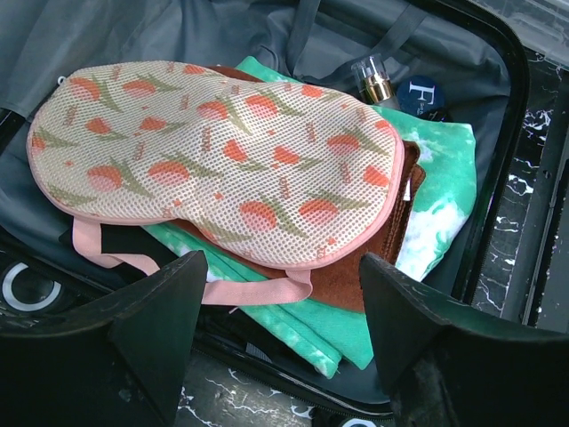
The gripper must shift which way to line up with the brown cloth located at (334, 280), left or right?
I'd say right.

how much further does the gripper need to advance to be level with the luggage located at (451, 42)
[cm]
Something like 31.1 centimetres.

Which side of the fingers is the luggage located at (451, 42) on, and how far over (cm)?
Maybe 18.2 centimetres to the right.

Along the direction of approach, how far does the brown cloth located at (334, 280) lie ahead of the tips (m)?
0.060 metres along the approach axis.

